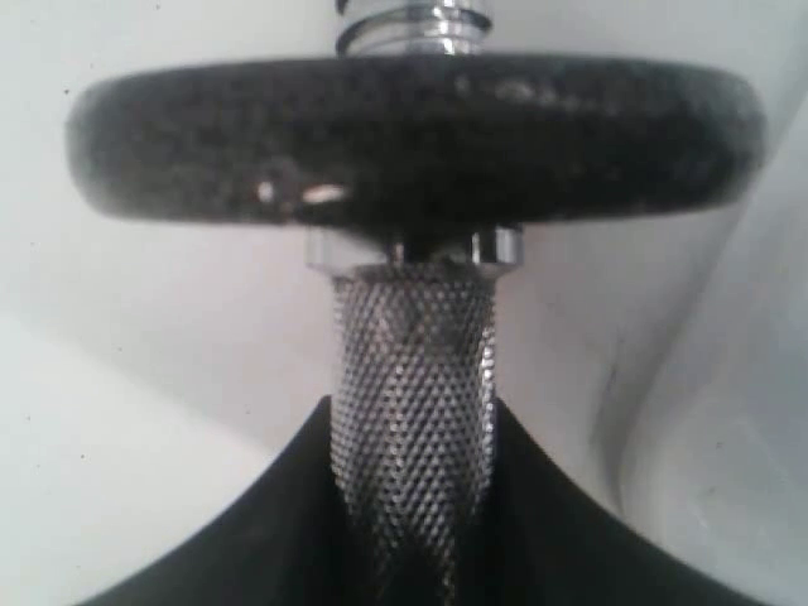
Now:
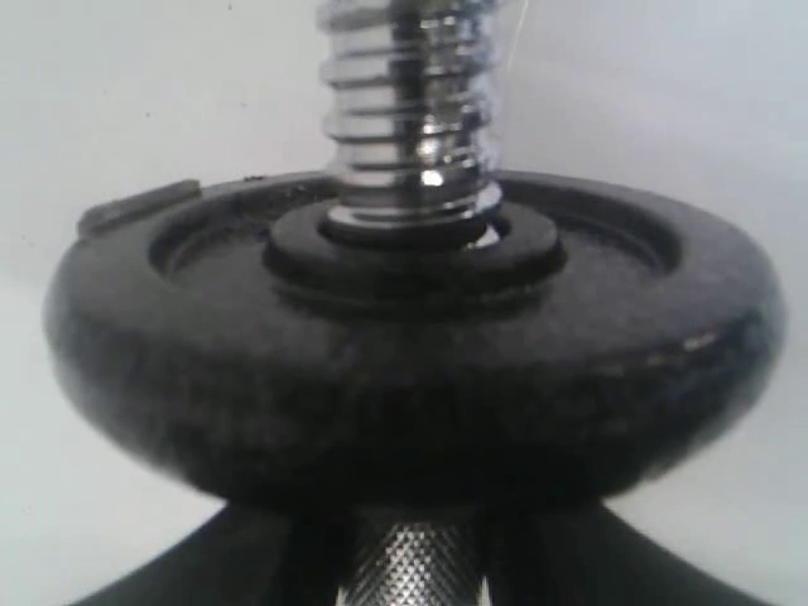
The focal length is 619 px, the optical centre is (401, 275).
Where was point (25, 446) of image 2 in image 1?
[252, 334]
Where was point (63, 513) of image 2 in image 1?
[278, 424]
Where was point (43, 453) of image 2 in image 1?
[270, 347]
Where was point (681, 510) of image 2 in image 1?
out of view
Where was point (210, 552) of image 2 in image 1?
on the gripper
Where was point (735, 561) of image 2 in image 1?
out of view
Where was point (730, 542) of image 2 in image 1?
out of view
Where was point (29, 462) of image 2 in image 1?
[252, 354]
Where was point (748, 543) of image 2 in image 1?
out of view
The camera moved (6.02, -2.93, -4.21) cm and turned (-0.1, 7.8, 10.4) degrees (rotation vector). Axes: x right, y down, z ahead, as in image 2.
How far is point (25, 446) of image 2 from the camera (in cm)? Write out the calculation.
Same point in image 1: (252, 334)
Lens distortion: small
Without the rotation = (252, 334) rotated by (0.1, -7.8, -10.4) degrees = (174, 370)
Disparity in x = 174 - 25 = 149 px
Pixels from centre = 174 - 401 = -227 px
Depth = (focal length * move right - pixels from centre * move ahead) / disparity = (619 * 6.02 - (-227) * (-4.21)) / 149 = (3726.38 - 955.67) / 149 = 2770.71 / 149 = 18.6 cm
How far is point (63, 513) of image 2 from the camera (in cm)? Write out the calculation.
Same point in image 1: (278, 424)
Lens distortion: small
Without the rotation = (278, 424) rotated by (0.1, -7.8, -10.4) degrees = (218, 456)
Disparity in x = 218 - 63 = 155 px
Pixels from centre = 218 - 401 = -183 px
Depth = (focal length * move right - pixels from centre * move ahead) / disparity = (619 * 6.02 - (-183) * (-4.21)) / 155 = (3726.38 - 770.43) / 155 = 2955.95 / 155 = 19.1 cm
